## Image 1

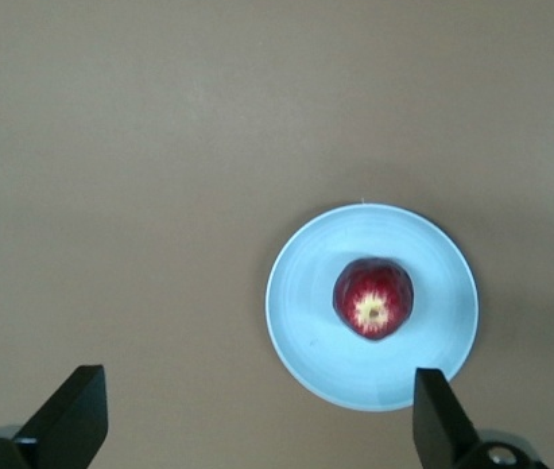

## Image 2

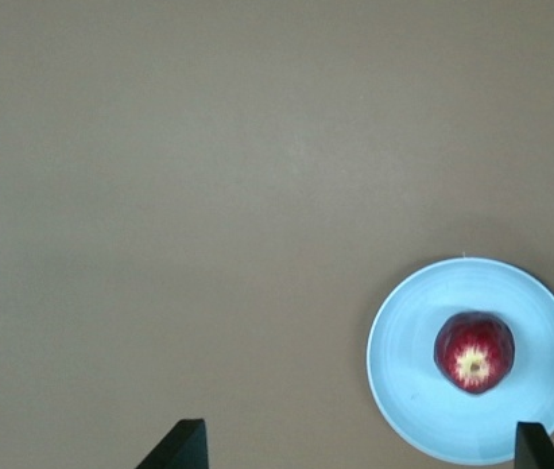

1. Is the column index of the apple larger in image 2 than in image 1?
Yes.
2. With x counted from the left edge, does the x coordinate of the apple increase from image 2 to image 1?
No.
